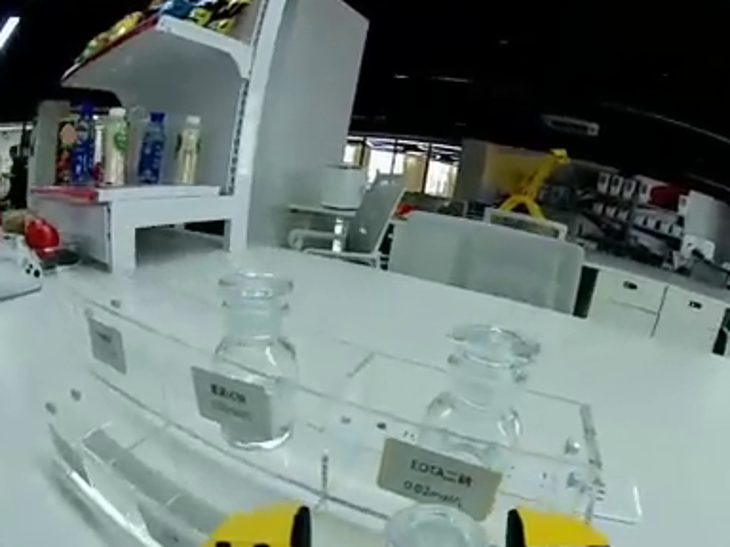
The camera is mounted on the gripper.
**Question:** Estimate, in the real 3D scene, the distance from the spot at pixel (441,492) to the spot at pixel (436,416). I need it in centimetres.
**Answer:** 3 centimetres.

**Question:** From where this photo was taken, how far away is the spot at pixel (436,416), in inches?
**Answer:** 6 inches.

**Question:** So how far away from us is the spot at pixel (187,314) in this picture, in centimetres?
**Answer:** 55 centimetres.

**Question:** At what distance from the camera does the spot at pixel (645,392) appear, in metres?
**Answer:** 0.44 metres.

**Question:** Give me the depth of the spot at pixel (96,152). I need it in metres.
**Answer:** 0.84 metres.

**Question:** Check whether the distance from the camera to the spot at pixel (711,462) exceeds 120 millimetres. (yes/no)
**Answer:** Yes.

